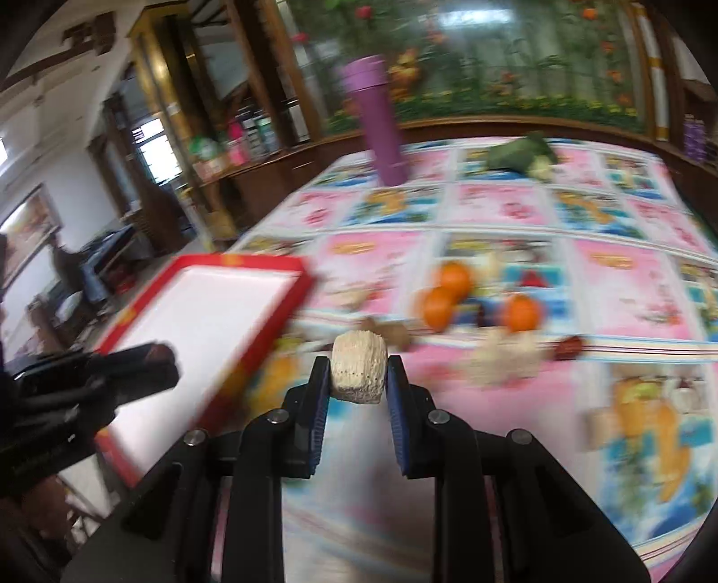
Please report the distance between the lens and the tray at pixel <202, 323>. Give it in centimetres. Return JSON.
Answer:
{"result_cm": 27.5}
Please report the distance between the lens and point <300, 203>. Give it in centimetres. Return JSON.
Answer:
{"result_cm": 47.6}
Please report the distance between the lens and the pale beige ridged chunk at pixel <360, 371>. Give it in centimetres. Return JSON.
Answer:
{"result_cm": 10.9}
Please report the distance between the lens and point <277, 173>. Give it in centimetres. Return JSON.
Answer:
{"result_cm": 142.1}
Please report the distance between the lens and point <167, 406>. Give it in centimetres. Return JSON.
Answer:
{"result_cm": 19.8}
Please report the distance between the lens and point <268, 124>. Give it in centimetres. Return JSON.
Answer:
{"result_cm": 136.3}
